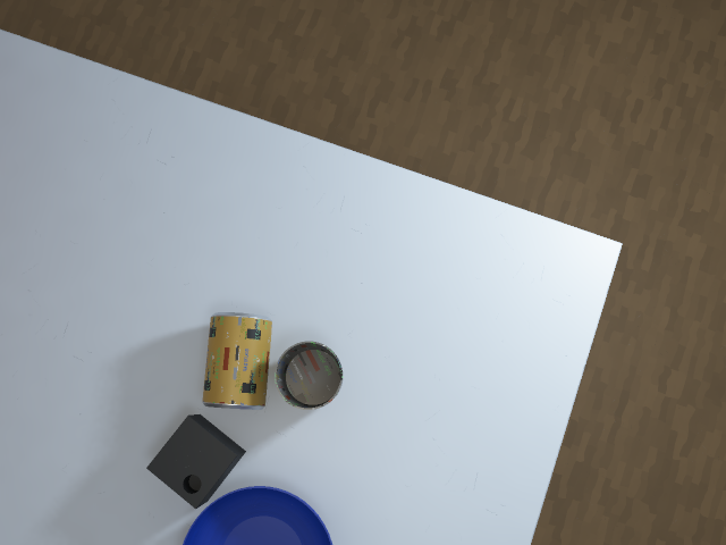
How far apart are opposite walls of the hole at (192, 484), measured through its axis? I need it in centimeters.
2.1
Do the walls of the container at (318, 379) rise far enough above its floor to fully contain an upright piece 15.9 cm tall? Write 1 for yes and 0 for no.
0
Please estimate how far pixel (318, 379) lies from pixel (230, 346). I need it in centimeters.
12.3
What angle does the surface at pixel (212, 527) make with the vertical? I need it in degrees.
55
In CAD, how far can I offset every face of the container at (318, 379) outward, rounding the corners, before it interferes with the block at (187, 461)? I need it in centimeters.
8.3
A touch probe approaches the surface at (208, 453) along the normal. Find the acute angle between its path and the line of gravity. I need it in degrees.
0
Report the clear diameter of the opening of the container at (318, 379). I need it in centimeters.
7.3
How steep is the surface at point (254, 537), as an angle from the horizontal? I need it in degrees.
0
